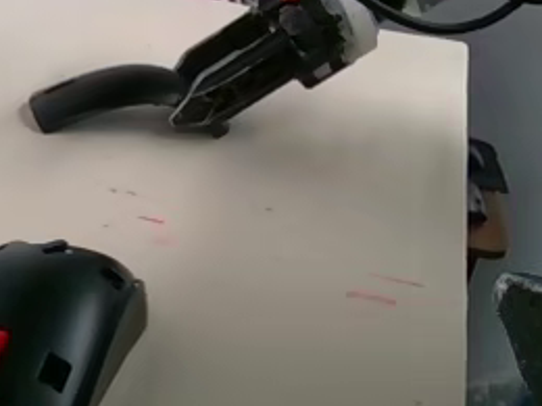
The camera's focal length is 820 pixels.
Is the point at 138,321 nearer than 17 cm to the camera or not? No.
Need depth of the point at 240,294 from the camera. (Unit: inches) 11.9 in.
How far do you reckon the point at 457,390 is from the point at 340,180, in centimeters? 16.1 cm.
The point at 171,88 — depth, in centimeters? 44.5 cm.
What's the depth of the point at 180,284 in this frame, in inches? 11.8 in.
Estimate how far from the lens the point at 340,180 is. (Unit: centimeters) 41.3 cm.
